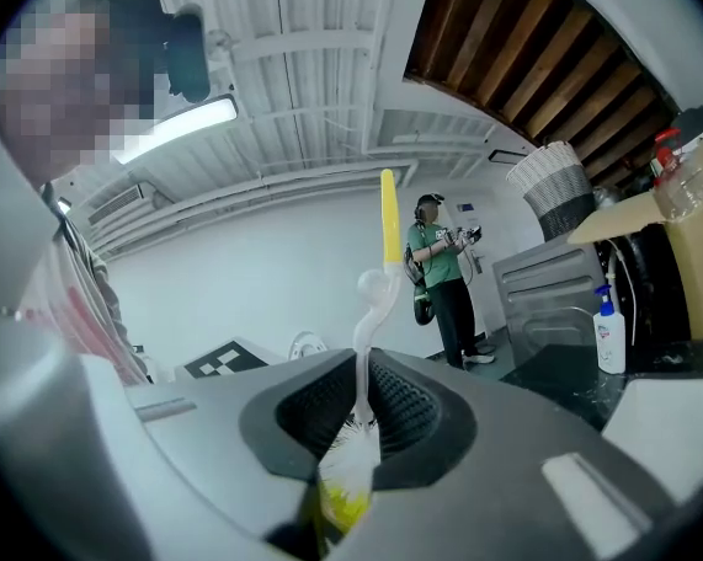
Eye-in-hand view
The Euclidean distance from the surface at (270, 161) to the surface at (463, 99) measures 6.6 ft.
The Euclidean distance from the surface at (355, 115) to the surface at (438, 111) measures 2.7 ft.
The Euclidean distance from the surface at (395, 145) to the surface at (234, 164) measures 5.8 ft.
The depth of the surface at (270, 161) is 5.7 ft.
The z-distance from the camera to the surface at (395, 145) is 5.5 ft.
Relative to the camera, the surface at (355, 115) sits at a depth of 4.5 ft.
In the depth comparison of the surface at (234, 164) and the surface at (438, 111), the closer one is the surface at (438, 111).
